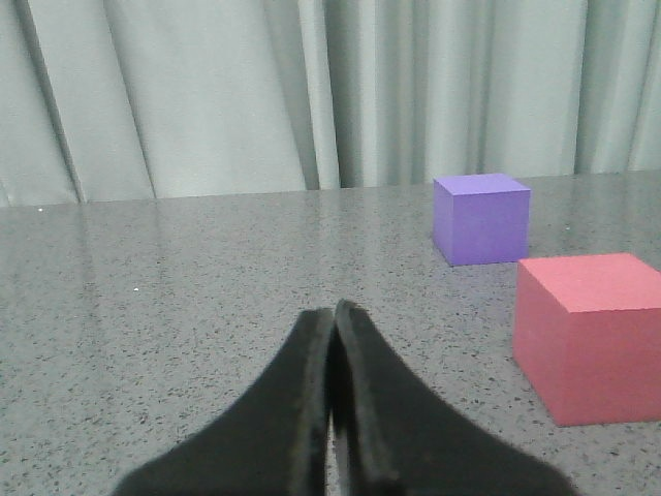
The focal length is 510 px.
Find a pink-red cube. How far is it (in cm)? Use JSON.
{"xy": [594, 336], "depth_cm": 21.8}
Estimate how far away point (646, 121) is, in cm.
64.5
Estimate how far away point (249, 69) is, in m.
0.61
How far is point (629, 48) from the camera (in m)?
0.61
